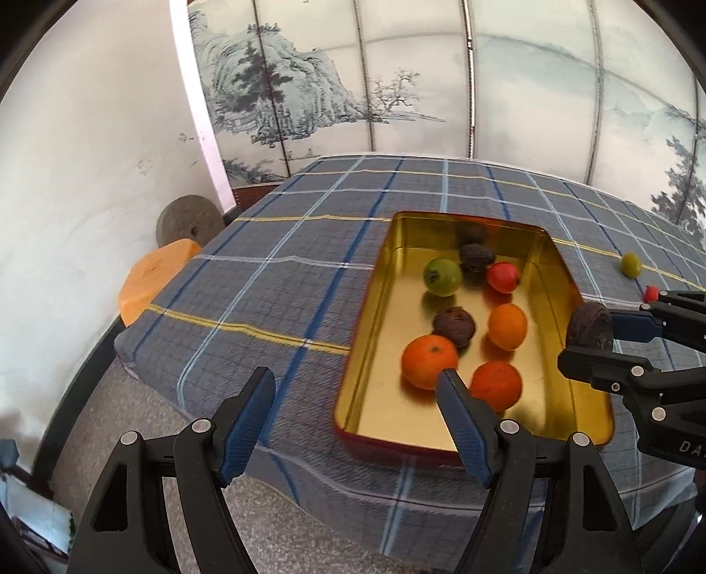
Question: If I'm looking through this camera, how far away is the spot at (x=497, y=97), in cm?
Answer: 62.8

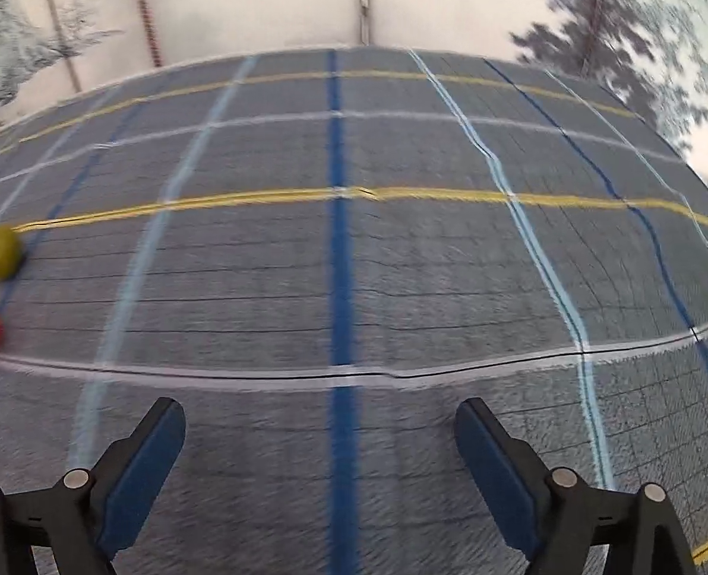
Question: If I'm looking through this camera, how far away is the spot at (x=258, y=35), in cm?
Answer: 64.8

